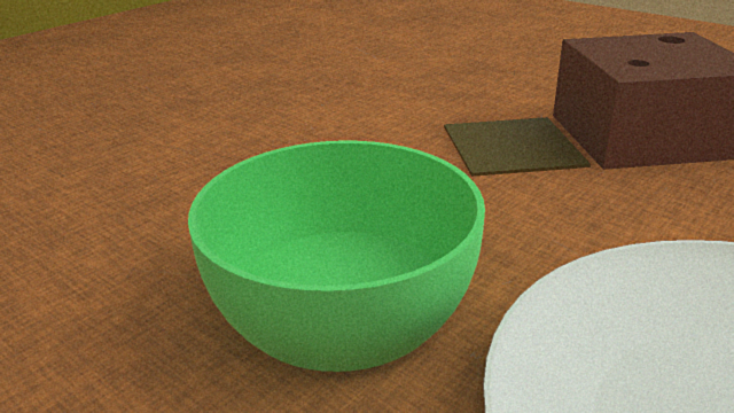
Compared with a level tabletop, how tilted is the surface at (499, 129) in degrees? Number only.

0

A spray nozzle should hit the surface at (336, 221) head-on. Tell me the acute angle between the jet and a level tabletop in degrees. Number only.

28

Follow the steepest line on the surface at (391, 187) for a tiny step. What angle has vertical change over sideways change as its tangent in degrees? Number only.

80

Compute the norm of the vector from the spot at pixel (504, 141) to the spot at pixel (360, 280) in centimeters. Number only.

18.7

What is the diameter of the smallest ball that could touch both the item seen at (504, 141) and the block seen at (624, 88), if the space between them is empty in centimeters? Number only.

0.7

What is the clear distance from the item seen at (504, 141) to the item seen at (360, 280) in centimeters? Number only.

8.6

